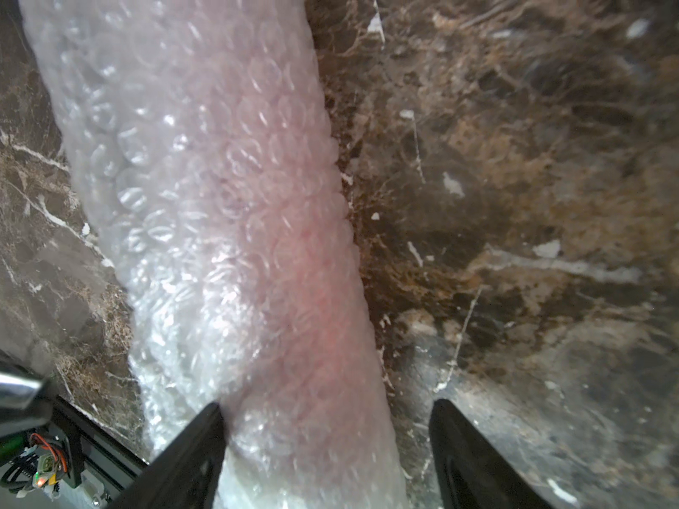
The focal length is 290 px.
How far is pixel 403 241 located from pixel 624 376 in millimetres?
80

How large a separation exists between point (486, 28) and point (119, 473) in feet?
1.293

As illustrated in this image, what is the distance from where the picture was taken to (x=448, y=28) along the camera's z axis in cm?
9.4

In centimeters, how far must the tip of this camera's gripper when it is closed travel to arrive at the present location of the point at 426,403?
4.9

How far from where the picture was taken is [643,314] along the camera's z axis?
9.0 centimetres

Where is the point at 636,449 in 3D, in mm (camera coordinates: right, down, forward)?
(98, 60, 98)

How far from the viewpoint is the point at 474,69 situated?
94mm

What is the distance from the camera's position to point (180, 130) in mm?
77

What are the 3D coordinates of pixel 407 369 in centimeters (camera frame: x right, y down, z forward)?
(2.9, 4.6, 12.4)

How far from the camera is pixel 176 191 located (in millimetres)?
79

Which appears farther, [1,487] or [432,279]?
[1,487]

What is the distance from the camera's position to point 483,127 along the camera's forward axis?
9.6 centimetres

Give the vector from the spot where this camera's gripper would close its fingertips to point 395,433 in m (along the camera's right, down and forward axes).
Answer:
(0.028, 0.027, 0.037)

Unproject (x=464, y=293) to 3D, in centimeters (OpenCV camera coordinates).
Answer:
(4.7, 1.4, 10.9)

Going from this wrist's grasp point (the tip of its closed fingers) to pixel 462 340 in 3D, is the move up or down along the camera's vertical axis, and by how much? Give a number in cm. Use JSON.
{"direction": "up", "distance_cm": 1.9}

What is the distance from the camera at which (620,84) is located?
0.268 feet

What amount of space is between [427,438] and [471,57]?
0.455 ft

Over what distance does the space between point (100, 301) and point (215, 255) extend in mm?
201

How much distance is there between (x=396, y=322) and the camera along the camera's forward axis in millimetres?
122

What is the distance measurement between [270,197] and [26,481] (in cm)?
44.9

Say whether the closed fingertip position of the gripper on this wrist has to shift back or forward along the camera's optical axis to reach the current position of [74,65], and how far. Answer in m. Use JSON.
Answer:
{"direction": "back", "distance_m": 0.022}

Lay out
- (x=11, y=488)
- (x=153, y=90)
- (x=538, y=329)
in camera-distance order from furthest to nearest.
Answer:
1. (x=11, y=488)
2. (x=538, y=329)
3. (x=153, y=90)

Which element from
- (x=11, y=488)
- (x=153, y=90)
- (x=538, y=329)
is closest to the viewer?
(x=153, y=90)

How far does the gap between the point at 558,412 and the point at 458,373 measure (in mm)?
34

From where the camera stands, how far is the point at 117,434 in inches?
9.77

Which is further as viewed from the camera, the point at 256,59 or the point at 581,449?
the point at 581,449

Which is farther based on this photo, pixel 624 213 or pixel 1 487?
pixel 1 487
